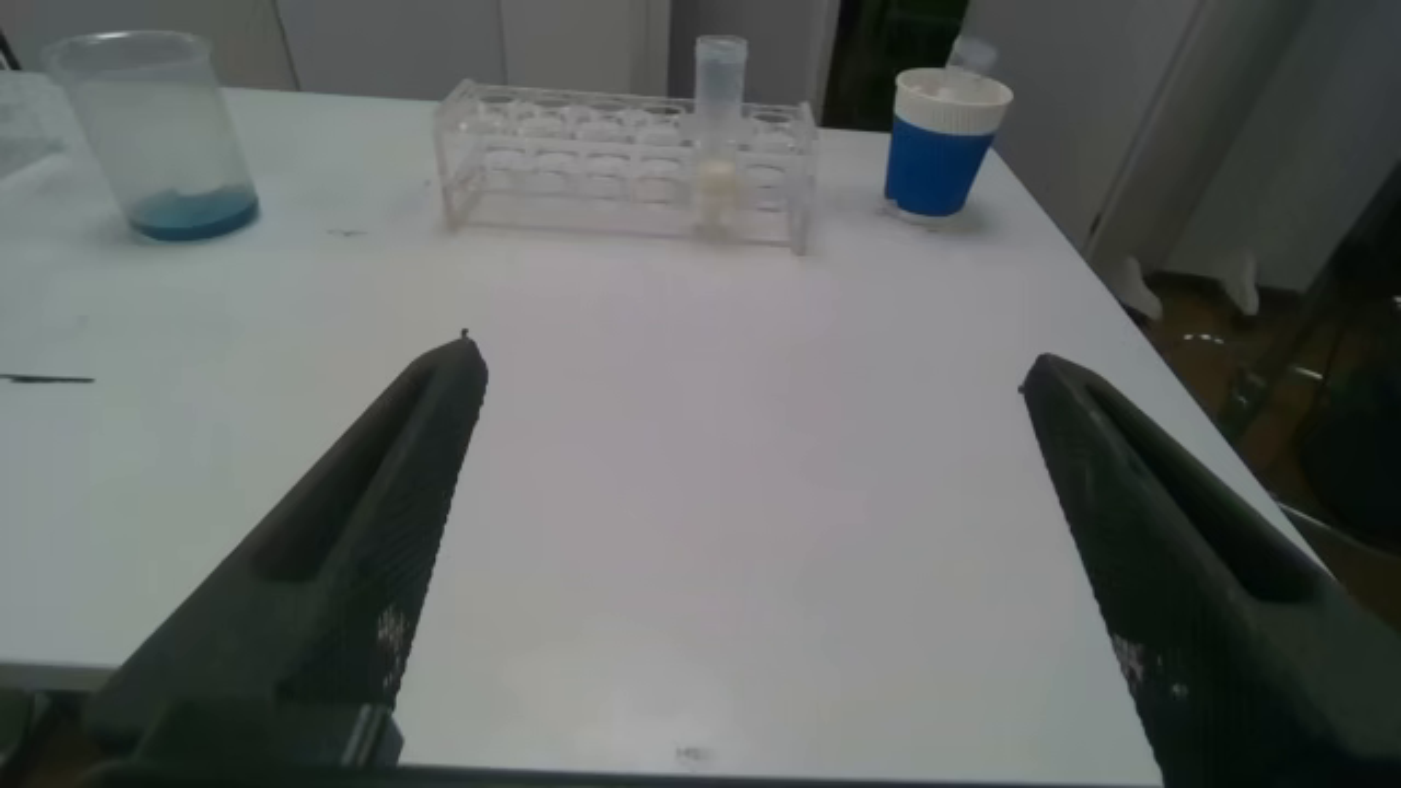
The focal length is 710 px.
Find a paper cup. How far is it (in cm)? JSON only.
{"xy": [951, 106], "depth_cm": 45.8}
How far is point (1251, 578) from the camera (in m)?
0.08
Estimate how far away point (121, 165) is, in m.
0.40
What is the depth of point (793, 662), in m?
0.25
